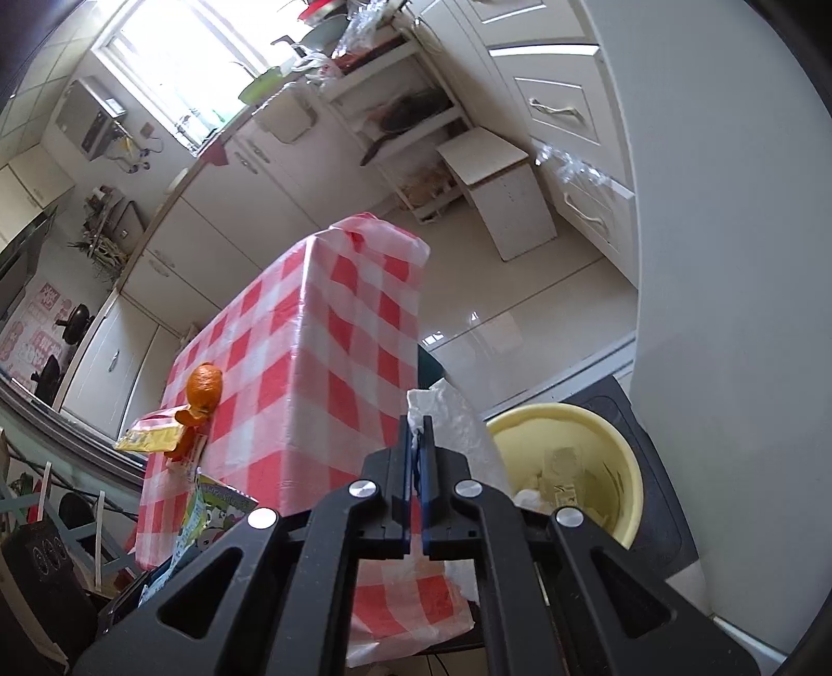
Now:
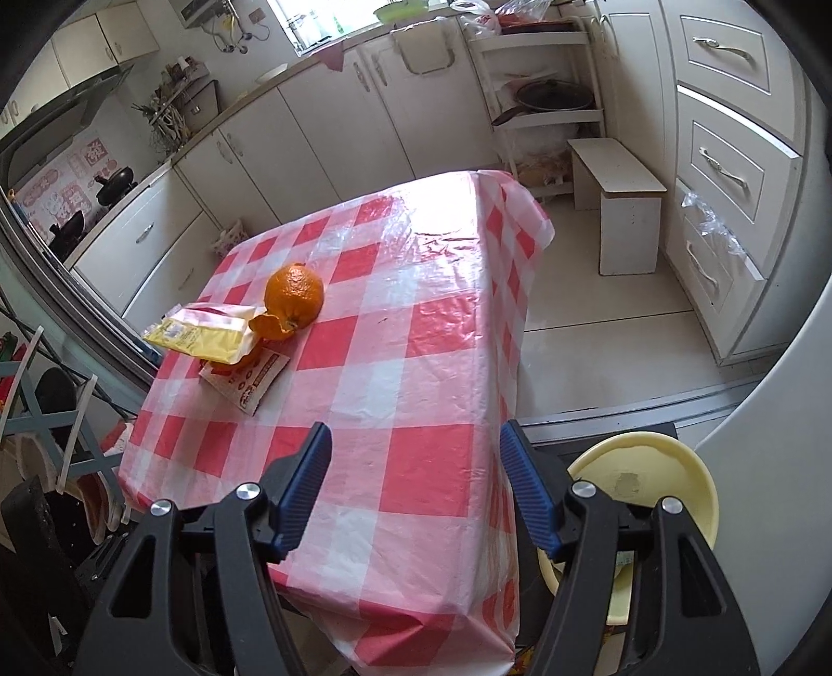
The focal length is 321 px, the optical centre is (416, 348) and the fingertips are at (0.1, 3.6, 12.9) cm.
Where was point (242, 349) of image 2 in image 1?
[177, 438]
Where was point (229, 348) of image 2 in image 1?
[170, 440]
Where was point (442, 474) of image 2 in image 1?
[267, 489]
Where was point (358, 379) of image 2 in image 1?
[236, 438]
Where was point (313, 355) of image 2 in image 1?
[218, 429]
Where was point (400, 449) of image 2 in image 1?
[251, 478]
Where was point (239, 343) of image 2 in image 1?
[176, 435]
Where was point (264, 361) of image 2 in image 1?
[195, 442]
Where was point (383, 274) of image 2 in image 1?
[251, 354]
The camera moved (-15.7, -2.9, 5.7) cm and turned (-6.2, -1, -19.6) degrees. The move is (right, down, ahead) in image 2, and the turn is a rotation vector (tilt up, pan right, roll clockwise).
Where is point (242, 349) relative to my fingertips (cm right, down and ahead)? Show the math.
In image 1: (177, 438)
Lens distortion: too large to triangulate
Depth ≈ 27.8 cm
Right of the camera ≈ -16.8 cm
Down from the camera ≈ 0.1 cm
Offset = (right, down, depth) − fingertips = (-16.8, 0.1, 27.8) − (0.1, 3.6, 12.9) = (-16.9, -3.5, 14.9) cm
Between the fingers? no
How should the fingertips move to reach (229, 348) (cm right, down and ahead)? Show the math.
In image 1: (170, 440)
Lens distortion: too large to triangulate
Depth ≈ 28.1 cm
Right of the camera ≈ -18.7 cm
Down from the camera ≈ 0.0 cm
Offset = (right, down, depth) − fingertips = (-18.7, 0.0, 28.1) − (0.1, 3.6, 12.9) = (-18.8, -3.6, 15.2) cm
Between the fingers? no
